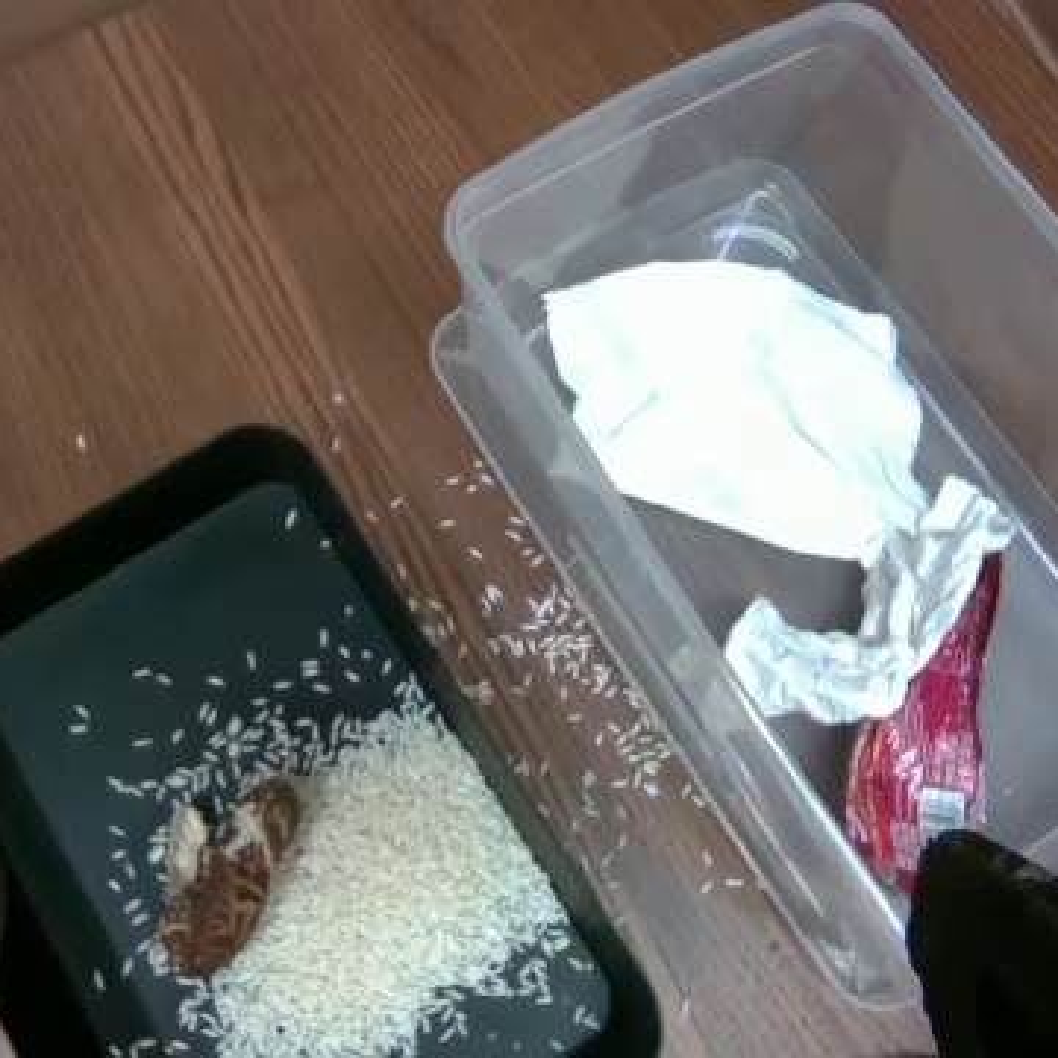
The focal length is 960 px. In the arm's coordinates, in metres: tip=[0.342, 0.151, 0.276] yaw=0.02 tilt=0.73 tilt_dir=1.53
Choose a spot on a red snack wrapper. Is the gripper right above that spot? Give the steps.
Red snack wrapper: at (918, 783)
Spot straight below the gripper: (419, 819)
Error right in the image: about 0.180 m
Error up in the image: about 0.013 m
Image right, in the arm's axes = (cos(yaw), sin(yaw)) = (cos(0.02), sin(0.02)) = (1.000, 0.020)
Image up, in the arm's axes = (-sin(yaw), cos(yaw)) = (-0.020, 1.000)
Move = error right * image right + error up * image up = 0.180 * (1.000, 0.020) + 0.013 * (-0.020, 1.000) = (0.180, 0.017) m
Target = tip + move = (0.342, 0.151) + (0.180, 0.017) = (0.522, 0.168) m
Distance to move = sqrt(0.180^2 + 0.017^2) = 0.181 m
Lined up (within 0.02 m)? 0.181 >= 0.02, so no
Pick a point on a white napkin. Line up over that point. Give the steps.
White napkin: at (747, 412)
Spot straight below the gripper: (419, 819)
Error right in the image: about 0.131 m
Error up in the image: about 0.160 m
Image right, in the arm's axes = (cos(yaw), sin(yaw)) = (cos(0.02), sin(0.02)) = (1.000, 0.020)
Image up, in the arm's axes = (-sin(yaw), cos(yaw)) = (-0.020, 1.000)
Move = error right * image right + error up * image up = 0.131 * (1.000, 0.020) + 0.160 * (-0.020, 1.000) = (0.128, 0.163) m
Target = tip + move = (0.342, 0.151) + (0.128, 0.163) = (0.470, 0.314) m
Distance to move = sqrt(0.128^2 + 0.163^2) = 0.207 m
Lined up before moving (within 0.02 m)? 0.207 >= 0.02, so no
